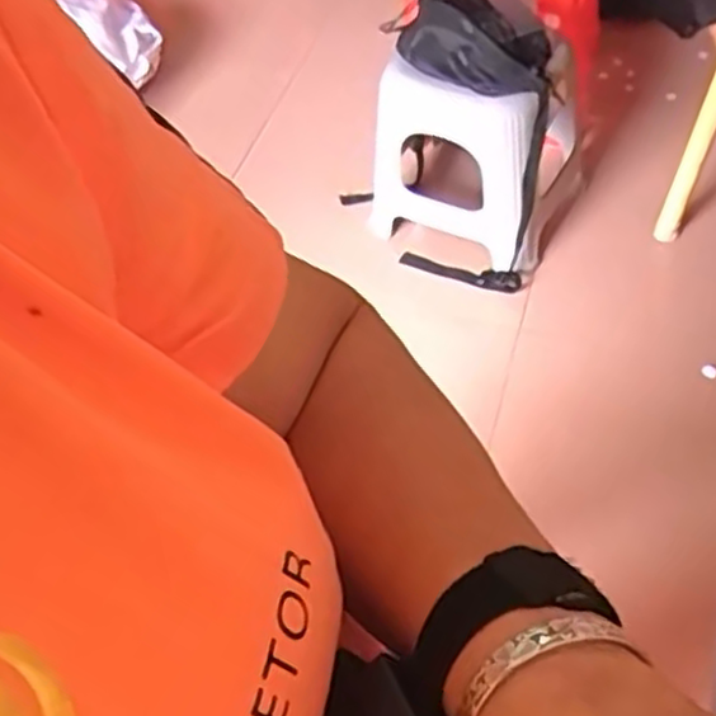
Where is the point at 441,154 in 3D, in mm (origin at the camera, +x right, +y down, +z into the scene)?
(166, -400, 1693)

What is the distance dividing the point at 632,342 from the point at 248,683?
56.07 inches

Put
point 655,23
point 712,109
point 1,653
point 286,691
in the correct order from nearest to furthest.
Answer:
point 1,653 < point 286,691 < point 712,109 < point 655,23

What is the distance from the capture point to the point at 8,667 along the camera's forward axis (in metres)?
0.176

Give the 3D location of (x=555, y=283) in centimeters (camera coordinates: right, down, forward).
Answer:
(37.0, -13.9, 158.3)

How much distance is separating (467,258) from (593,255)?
304mm

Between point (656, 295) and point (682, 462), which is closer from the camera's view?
point (682, 462)

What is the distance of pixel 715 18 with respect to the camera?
58.73 inches

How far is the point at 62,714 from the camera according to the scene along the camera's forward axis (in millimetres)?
179

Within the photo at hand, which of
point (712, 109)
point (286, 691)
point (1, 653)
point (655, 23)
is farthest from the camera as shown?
point (655, 23)

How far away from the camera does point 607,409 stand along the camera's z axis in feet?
4.837

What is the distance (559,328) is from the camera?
1.553m

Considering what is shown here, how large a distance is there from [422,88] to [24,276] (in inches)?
47.56

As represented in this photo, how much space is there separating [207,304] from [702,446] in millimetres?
1331

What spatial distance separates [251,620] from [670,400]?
1.385 meters

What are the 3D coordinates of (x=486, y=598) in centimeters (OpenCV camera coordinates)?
(3.6, 6.6, 23.4)

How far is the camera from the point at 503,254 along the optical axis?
1415mm

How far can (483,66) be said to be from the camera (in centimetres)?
124.4

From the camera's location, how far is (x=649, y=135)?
5.446 feet

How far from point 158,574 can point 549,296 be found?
1.437 metres

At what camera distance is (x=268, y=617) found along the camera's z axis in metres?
0.215

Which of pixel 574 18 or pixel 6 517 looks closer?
pixel 6 517

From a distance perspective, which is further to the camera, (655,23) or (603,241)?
(655,23)
